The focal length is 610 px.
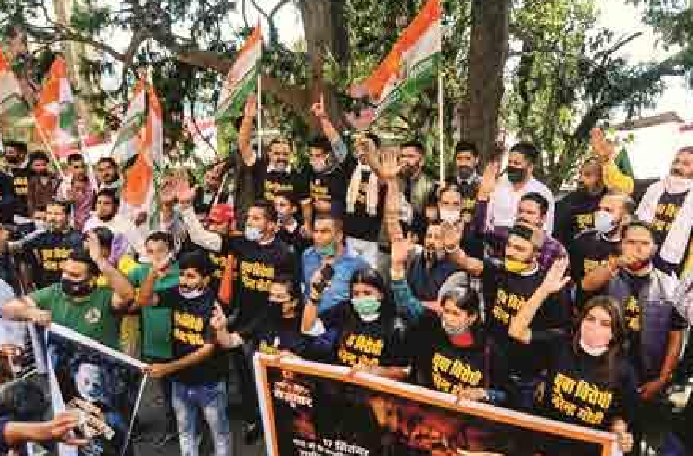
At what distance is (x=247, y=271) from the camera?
5175mm

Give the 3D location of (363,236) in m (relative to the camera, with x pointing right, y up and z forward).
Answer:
(0.17, -0.09, 6.22)

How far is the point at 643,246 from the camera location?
4262 mm

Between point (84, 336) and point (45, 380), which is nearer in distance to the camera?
point (84, 336)

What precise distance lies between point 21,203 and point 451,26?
861cm

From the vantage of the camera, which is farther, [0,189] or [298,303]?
[0,189]

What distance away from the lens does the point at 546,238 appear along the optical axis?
15.1 feet

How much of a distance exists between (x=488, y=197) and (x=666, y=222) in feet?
5.19

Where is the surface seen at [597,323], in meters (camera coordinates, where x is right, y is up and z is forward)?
(1.36, -0.52, 3.33)

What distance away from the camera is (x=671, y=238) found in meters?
5.00

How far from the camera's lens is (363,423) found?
3.84 m

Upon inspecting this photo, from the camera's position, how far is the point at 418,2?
1059cm

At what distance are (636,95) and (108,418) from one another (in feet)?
35.0

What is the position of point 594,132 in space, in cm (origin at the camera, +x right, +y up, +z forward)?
(249, 96, 626)

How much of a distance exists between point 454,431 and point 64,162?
233 inches

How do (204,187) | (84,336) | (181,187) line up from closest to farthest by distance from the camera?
(84,336) → (181,187) → (204,187)

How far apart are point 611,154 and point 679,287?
8.00ft

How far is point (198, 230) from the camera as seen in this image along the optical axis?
217 inches

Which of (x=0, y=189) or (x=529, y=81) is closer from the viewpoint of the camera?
(x=0, y=189)

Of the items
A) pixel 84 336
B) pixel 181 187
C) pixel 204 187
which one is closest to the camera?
pixel 84 336

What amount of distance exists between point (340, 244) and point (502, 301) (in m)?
1.45

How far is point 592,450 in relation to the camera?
10.0 feet

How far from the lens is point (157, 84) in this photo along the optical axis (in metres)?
9.67
